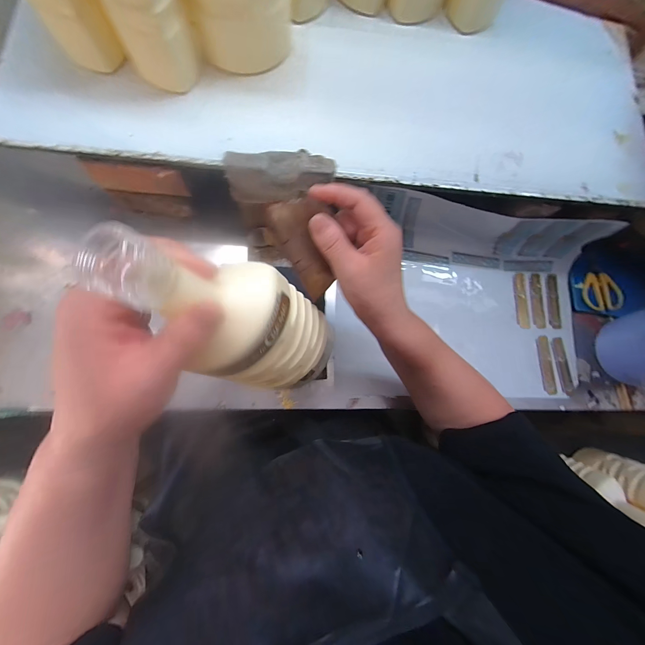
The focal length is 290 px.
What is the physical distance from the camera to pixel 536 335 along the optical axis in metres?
0.465

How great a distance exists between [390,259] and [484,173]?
0.700ft

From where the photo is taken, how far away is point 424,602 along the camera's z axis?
17.3 cm

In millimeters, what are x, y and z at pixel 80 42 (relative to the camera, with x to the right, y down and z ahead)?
(-260, -300, 307)

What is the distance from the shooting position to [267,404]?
1.339 feet

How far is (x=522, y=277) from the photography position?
1.567 ft

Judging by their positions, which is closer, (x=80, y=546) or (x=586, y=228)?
(x=80, y=546)

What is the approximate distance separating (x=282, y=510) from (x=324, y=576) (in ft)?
0.208

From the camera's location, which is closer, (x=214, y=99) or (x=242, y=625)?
(x=242, y=625)

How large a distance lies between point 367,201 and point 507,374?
0.407 metres

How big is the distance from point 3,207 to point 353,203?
0.514 metres

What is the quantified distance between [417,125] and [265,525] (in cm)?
46.6

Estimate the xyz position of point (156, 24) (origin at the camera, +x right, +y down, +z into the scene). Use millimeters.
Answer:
(-163, -293, 281)

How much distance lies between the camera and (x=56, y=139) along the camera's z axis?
0.320 m

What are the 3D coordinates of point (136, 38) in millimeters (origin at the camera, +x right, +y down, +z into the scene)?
(-191, -292, 293)

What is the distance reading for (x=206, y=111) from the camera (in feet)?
1.094

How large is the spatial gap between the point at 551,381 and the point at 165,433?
0.620 m

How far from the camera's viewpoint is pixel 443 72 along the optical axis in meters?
0.378

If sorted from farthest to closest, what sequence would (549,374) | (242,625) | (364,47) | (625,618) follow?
(549,374) > (364,47) > (242,625) > (625,618)

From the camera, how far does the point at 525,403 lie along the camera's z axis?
0.462m

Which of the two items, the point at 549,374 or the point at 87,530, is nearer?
the point at 87,530

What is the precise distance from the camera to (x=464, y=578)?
0.178 meters

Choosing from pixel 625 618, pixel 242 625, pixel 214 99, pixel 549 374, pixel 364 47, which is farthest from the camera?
pixel 549 374
